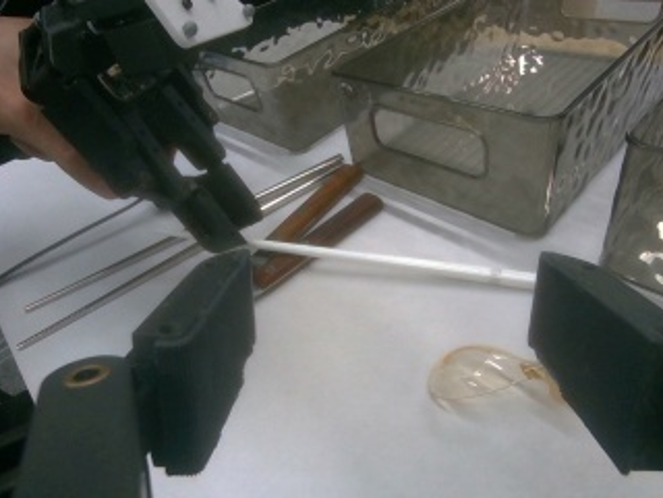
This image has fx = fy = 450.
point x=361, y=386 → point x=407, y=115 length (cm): 15.5
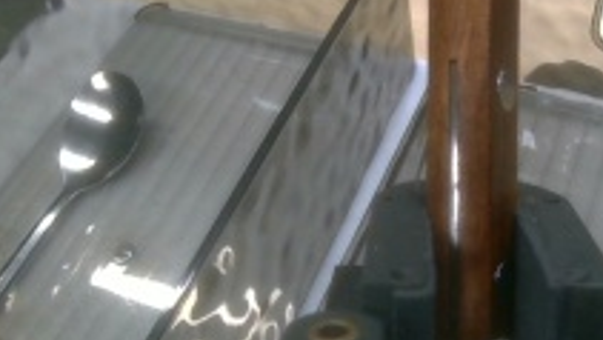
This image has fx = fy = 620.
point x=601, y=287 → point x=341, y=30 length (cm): 14.1
